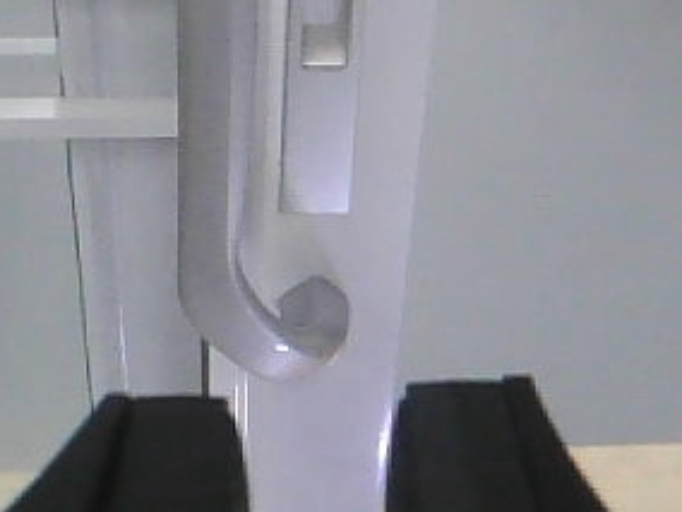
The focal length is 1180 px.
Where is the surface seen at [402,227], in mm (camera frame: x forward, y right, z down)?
(459, 24, -11)

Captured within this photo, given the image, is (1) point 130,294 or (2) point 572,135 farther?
(2) point 572,135

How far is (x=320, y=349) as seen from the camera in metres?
0.46

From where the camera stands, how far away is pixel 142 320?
0.47m

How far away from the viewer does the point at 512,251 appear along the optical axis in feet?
5.69

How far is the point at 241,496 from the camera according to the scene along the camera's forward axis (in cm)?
10.1

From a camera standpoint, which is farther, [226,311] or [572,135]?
[572,135]

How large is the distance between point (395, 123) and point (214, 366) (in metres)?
0.14

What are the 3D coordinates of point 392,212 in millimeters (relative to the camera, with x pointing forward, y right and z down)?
(455, 20, -16)

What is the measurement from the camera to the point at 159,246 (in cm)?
44.8

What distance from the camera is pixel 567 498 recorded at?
97 millimetres

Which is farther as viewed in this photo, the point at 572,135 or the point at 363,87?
the point at 572,135

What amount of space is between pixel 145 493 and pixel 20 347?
1491mm

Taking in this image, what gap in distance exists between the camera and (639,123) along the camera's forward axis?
2.02 m

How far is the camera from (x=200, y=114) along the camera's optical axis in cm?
37.5

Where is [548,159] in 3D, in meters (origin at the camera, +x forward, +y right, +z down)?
(1.921, 0.337, -0.155)

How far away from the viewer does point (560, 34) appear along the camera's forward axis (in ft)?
7.40

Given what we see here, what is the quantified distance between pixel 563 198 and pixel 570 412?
0.45 meters

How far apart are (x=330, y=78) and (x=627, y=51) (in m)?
1.90

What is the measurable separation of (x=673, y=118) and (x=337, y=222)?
5.528 feet

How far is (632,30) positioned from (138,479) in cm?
230.3
